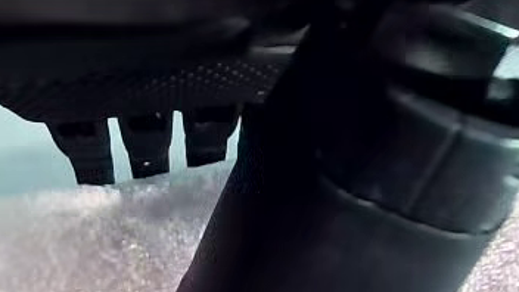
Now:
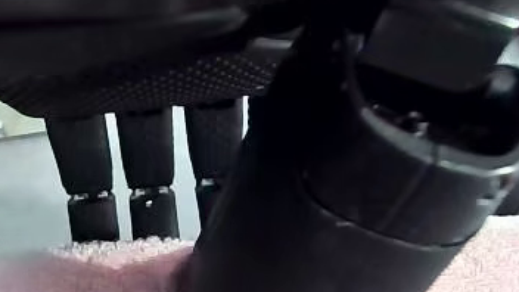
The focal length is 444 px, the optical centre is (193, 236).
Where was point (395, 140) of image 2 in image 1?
on the gripper
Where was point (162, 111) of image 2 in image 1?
on the gripper
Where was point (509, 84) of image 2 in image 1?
on the gripper
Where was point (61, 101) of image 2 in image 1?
on the gripper
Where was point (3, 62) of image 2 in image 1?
on the gripper
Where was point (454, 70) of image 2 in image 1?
on the gripper
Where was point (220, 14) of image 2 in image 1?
on the gripper
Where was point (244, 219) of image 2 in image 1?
on the gripper
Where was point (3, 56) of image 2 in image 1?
on the gripper
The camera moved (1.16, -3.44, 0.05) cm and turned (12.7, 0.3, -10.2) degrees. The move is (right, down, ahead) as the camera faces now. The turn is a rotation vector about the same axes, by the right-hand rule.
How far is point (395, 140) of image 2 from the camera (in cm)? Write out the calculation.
Same point in image 1: it moves with the camera, so can't triangulate
Depth by eye: about 5.0 cm
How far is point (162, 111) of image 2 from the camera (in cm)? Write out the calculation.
Same point in image 1: it moves with the camera, so can't triangulate
Depth by eye: about 11.9 cm
